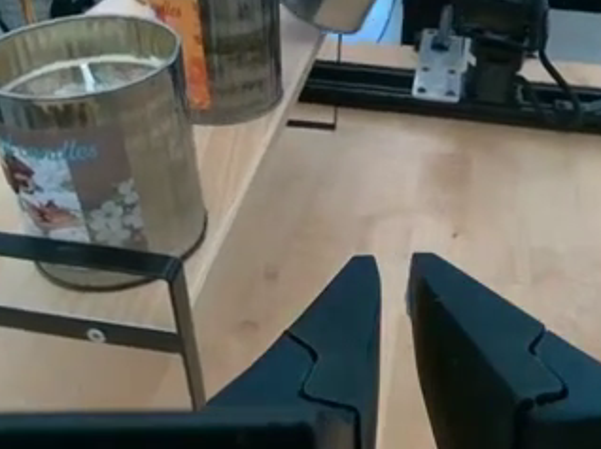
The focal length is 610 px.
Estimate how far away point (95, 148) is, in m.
0.210
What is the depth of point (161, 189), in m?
0.235
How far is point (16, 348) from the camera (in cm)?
40.2
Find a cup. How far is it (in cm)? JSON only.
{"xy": [76, 76], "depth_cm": 25.1}
